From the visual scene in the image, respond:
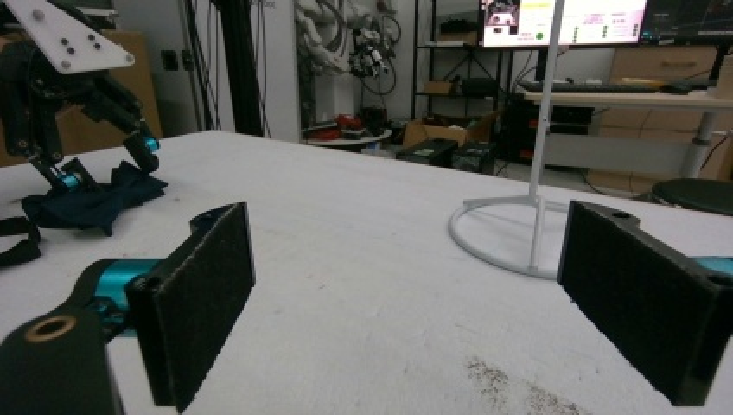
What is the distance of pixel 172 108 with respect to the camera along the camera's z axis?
7.389 feet

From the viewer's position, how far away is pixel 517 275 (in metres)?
0.246

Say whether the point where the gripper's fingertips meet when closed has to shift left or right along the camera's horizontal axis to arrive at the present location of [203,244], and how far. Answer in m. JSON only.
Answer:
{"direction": "left", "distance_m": 0.041}

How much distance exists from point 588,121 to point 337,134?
1.791 meters

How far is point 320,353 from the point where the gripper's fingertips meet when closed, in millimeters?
101

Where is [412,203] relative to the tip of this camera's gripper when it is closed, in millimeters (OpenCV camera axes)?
(35, -10, 251)

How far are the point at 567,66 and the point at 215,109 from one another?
2.312 metres

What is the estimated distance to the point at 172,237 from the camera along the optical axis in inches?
11.77

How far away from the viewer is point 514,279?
24.1 centimetres

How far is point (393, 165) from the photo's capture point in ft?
1.594

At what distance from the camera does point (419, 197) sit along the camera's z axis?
14.81 inches

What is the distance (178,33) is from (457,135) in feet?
5.776

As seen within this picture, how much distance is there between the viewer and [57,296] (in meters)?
0.226

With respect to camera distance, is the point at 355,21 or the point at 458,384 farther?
the point at 355,21

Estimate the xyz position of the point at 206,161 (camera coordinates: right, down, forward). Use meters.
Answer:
(-0.219, -0.062, 0.513)

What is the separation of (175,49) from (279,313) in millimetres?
2318

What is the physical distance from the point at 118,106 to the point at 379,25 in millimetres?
3330

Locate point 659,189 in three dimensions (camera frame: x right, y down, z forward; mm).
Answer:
(823, -49, 1049)

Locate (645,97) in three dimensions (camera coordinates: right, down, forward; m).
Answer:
(0.896, -0.351, 1.198)

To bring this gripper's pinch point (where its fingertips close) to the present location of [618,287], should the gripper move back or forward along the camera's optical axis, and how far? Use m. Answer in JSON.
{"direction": "back", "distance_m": 0.033}

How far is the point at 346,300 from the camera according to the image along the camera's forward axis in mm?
223

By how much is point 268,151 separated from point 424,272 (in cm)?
38.7

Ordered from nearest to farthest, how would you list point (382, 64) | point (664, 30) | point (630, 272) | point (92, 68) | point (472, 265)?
point (630, 272) → point (472, 265) → point (92, 68) → point (664, 30) → point (382, 64)

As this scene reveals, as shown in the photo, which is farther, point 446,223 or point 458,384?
point 446,223

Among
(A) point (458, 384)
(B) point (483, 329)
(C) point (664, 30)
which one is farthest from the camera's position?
(C) point (664, 30)

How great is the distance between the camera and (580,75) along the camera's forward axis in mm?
2506

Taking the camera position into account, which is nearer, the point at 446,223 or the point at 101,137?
the point at 446,223
